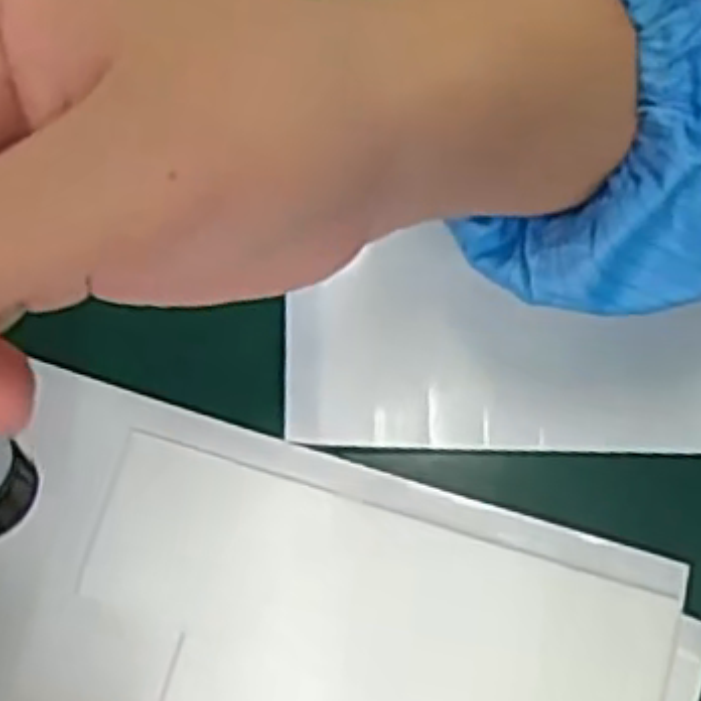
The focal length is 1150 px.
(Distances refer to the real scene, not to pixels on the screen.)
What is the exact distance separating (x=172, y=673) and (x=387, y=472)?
0.245 feet

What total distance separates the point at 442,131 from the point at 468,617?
133 millimetres

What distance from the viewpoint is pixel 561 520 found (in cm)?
30.6

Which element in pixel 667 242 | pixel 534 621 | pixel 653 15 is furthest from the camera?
pixel 534 621

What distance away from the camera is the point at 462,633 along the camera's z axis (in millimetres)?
298

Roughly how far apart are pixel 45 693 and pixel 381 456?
103mm

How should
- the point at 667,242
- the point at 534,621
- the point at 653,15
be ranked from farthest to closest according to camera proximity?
the point at 534,621, the point at 667,242, the point at 653,15

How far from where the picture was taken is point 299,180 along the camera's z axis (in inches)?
7.99

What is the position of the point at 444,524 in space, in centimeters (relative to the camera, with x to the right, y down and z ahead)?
(2.4, 4.5, 30.5)

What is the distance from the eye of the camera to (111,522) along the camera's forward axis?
0.987 feet

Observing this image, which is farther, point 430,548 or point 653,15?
point 430,548

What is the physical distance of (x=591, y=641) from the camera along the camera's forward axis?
29.8 cm

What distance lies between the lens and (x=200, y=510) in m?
0.304

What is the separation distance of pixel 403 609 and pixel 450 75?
142 mm

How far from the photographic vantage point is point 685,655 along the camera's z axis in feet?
0.977

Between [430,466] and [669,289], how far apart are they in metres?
0.081

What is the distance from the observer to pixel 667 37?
0.795ft

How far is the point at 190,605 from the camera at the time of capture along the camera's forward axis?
29.5 cm

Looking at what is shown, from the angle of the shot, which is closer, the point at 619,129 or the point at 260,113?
the point at 260,113

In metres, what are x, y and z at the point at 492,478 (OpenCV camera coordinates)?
(0.038, 0.034, 0.310)

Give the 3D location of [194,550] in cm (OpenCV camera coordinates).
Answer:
(-4.0, 5.2, 30.0)

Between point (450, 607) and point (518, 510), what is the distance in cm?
3.1
